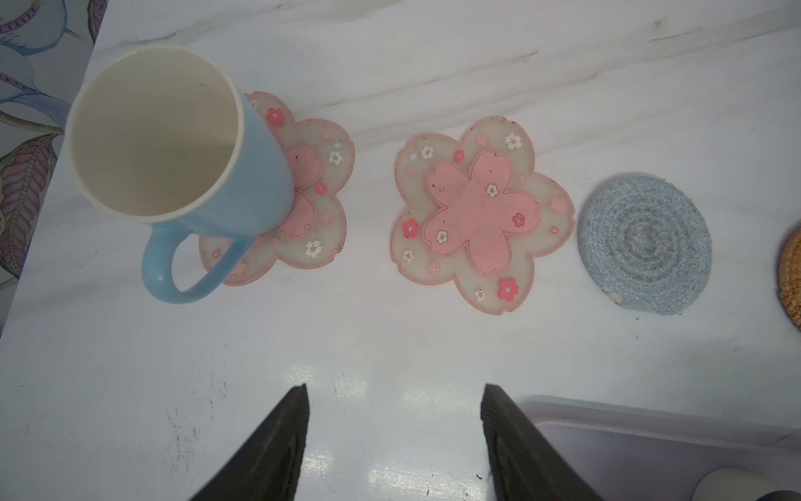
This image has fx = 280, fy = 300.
Prompt: A card covers exactly one half of the image, right or left. Which half must it be if the light blue ceramic mug is showing?
Response: right

Prompt: Pushing the light blue ceramic mug from its right side in the image, would it travel toward the middle or the edge of the photo?
Response: the edge

